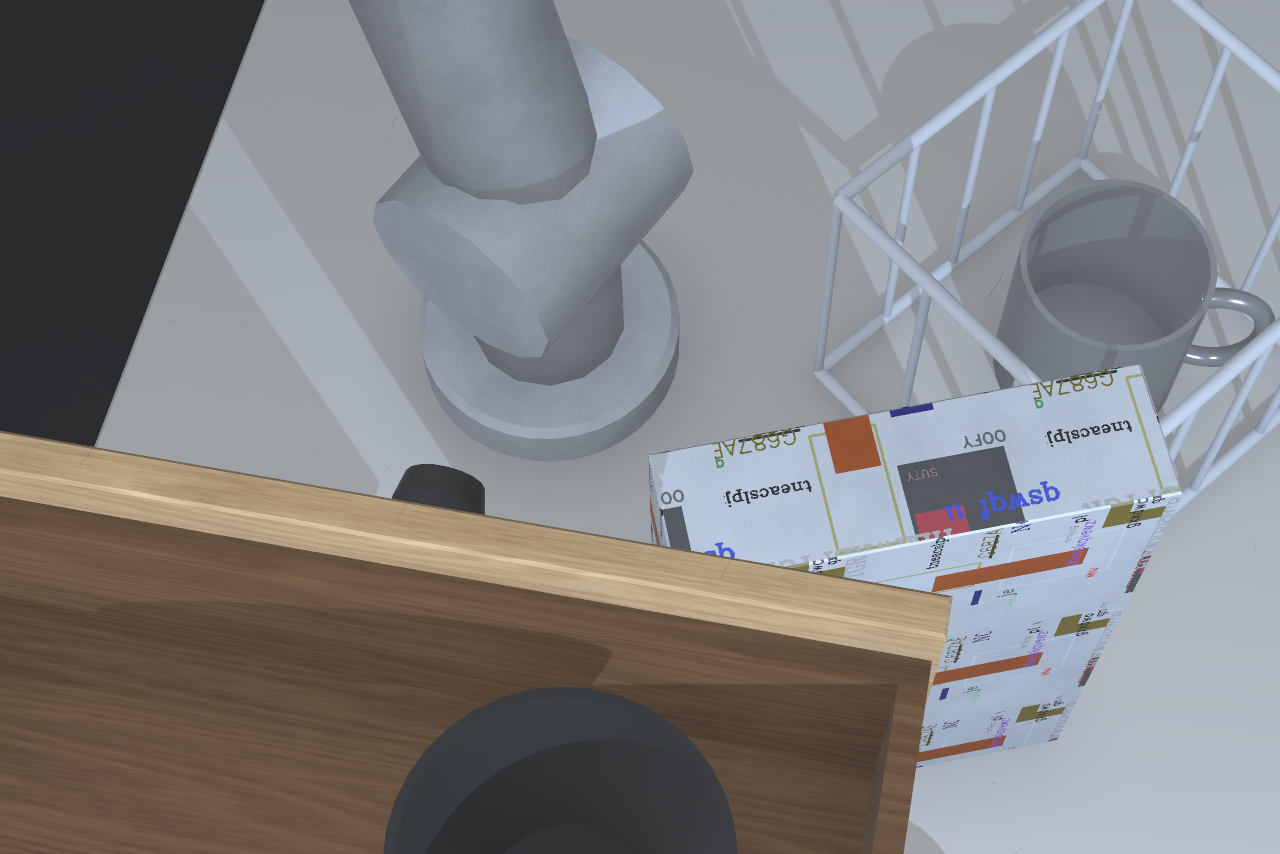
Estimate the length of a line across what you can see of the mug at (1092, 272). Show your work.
True size ≈ 10.2 cm
Opposite edges: (1038, 209), (1178, 372)
Size in the image = √((1178 - 1038)² + (372 - 209)²) = 215 px
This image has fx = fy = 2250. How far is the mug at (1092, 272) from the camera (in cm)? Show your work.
Depth = focal length · true size / size in the image = 2250 · 10.2 / 215 = 106.7 cm
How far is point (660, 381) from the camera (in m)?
1.11
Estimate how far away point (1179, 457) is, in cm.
111.7
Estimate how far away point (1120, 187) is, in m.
1.07
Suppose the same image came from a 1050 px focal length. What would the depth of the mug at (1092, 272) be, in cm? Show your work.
Depth = focal length · true size / size in the image = 1050 · 10.2 / 215 = 49.8 cm
